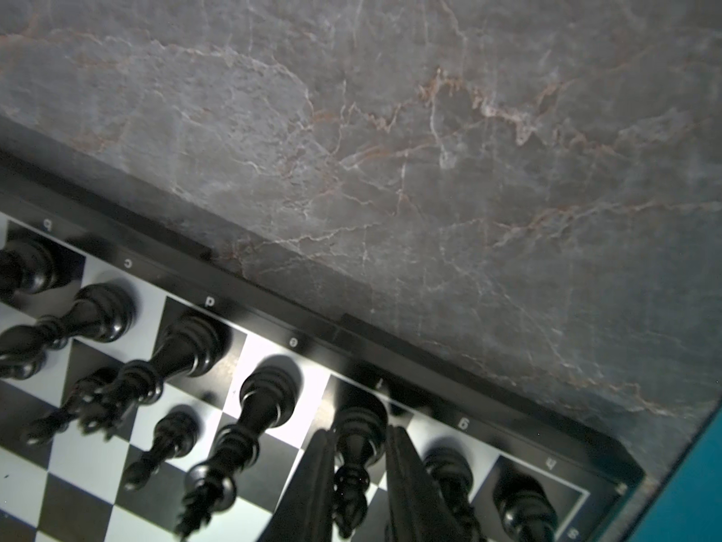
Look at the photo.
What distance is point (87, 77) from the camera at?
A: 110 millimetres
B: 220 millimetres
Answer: A
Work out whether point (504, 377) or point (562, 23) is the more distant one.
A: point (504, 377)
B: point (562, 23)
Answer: A
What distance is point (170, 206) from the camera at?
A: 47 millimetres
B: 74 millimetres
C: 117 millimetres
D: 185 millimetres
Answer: C
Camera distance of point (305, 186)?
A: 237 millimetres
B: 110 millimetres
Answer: B
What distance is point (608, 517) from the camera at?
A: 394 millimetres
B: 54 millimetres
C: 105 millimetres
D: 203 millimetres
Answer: C
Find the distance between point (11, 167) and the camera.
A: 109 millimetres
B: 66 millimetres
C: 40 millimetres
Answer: A
